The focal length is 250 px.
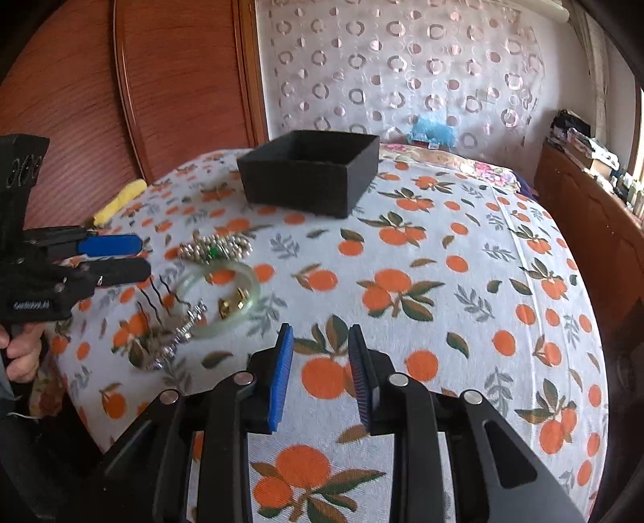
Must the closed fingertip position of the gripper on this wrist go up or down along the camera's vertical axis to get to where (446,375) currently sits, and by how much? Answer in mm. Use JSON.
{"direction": "down", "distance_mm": 25}

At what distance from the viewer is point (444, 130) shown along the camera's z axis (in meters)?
1.536

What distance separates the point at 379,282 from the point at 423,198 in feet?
0.496

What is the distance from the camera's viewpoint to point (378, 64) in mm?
1384

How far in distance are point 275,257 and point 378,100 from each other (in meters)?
2.024

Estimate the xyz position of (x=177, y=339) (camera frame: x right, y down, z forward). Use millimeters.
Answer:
(-102, 49, 152)

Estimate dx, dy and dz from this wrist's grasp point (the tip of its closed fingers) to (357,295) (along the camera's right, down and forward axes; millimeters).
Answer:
(25, -20, 45)

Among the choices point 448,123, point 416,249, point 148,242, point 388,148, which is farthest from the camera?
point 448,123

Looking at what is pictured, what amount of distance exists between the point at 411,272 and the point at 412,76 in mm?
2016

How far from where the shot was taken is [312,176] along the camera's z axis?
0.219 metres

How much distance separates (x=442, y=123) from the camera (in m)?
1.550

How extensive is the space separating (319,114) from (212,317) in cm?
221.8

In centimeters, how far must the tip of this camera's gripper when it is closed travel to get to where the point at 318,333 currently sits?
2.5

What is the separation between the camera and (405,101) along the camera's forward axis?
1.544 m

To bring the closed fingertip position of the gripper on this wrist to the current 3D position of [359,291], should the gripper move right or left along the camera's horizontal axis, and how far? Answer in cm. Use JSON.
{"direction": "right", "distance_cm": 2.7}

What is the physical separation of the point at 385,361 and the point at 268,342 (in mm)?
86

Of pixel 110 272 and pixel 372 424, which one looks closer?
pixel 372 424

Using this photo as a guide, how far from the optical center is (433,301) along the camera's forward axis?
0.165m

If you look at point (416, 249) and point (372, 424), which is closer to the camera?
point (372, 424)

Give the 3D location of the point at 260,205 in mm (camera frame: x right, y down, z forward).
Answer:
(-69, -76, 272)

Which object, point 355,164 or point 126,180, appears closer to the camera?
point 355,164

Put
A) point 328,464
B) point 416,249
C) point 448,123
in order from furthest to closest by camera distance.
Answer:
point 448,123, point 416,249, point 328,464

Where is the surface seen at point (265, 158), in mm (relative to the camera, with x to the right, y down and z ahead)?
(-68, -141, 281)

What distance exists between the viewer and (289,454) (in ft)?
0.333

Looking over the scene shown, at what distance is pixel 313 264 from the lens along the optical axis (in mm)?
199

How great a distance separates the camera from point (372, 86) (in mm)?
1544

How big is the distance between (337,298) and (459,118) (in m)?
2.071
